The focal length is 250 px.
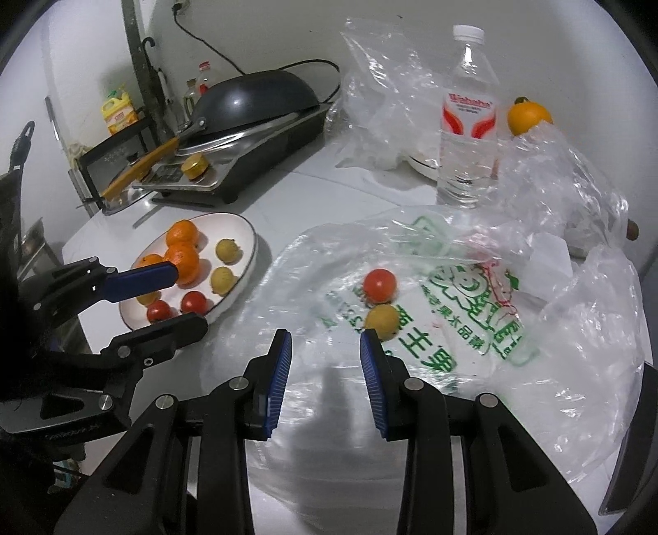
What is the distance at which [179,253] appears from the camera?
0.740 feet

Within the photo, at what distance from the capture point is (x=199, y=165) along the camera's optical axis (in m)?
0.295

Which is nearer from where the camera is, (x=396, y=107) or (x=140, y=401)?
(x=140, y=401)

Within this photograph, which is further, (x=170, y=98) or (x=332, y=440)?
(x=170, y=98)

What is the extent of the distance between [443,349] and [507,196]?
142 millimetres

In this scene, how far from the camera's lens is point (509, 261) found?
0.152m

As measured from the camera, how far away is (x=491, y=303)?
180 mm

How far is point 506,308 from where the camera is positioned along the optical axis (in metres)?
0.167

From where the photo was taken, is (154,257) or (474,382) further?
(154,257)

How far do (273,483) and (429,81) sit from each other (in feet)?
1.334

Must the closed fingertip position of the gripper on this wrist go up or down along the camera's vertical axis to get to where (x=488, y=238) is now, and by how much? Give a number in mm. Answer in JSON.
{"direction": "up", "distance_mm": 59}

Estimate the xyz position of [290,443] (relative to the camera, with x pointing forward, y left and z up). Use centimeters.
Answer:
(13.8, 2.3, -11.5)

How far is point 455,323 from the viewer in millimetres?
184

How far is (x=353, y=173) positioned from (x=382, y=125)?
0.427 feet

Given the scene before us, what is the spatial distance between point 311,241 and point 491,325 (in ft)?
0.533

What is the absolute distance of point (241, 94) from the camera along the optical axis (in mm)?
376

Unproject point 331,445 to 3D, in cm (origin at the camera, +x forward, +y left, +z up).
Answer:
(13.5, -0.4, -11.3)

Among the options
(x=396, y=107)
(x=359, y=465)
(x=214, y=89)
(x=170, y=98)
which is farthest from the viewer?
(x=170, y=98)

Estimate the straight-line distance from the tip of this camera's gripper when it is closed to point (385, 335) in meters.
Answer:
0.065

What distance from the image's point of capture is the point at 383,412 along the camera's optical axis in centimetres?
7.0

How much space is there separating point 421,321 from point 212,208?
0.352 meters

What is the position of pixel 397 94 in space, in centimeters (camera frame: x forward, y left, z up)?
(22.6, -8.0, 19.6)

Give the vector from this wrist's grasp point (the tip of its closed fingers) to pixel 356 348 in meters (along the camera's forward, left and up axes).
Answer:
(0.055, -0.023, -0.024)

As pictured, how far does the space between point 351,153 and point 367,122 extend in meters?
0.131

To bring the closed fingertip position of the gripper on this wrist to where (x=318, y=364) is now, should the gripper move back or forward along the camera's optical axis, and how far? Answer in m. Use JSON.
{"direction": "forward", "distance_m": 0.050}

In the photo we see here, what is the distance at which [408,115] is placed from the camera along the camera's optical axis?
24.5cm

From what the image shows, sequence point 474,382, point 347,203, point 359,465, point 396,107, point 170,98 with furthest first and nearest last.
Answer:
1. point 170,98
2. point 347,203
3. point 396,107
4. point 474,382
5. point 359,465
